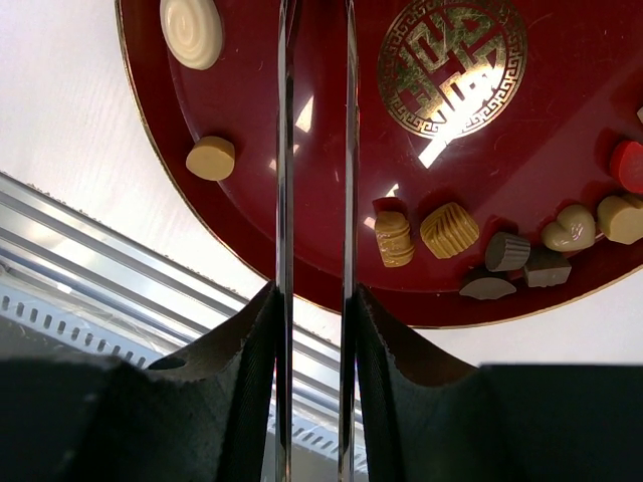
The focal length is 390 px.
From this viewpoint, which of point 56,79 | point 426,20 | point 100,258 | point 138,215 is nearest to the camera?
point 426,20

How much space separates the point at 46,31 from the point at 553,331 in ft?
1.170

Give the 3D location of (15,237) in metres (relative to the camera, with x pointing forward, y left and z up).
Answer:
(0.268, 0.212, 0.002)

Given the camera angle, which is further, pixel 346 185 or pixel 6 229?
pixel 6 229

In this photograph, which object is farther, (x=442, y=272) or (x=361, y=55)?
(x=442, y=272)

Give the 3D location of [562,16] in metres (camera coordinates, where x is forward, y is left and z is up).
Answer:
(0.173, -0.106, 0.099)

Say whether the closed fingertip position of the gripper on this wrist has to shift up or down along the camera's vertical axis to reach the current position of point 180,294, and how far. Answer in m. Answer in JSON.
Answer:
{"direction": "down", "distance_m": 0.021}

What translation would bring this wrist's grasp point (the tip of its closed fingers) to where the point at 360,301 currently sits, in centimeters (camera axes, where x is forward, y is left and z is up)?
(-3.0, -1.4, -0.1)

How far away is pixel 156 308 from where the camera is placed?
0.294 m

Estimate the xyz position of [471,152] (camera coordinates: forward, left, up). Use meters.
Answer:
(0.209, -0.079, 0.047)

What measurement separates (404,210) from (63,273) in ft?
0.802

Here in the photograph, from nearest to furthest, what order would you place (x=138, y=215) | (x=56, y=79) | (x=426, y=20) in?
(x=426, y=20) < (x=56, y=79) < (x=138, y=215)

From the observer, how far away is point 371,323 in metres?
0.100

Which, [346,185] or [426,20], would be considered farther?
[346,185]

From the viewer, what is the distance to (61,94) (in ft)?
0.698

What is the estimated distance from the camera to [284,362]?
128mm

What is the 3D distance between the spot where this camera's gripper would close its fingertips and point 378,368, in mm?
80

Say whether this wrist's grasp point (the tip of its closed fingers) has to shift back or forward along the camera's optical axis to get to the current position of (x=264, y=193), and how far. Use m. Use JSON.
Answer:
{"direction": "forward", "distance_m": 0.082}

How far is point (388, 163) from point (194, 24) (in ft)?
0.380

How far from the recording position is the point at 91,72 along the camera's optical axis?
20.5 cm

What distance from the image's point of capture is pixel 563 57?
0.181 metres

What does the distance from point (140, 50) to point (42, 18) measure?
6.1 centimetres

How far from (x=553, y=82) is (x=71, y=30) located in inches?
9.39

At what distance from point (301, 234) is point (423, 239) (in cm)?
7.4

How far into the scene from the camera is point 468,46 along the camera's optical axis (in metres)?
0.182

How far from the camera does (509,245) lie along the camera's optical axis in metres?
0.221

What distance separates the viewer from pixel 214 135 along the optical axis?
0.704 ft
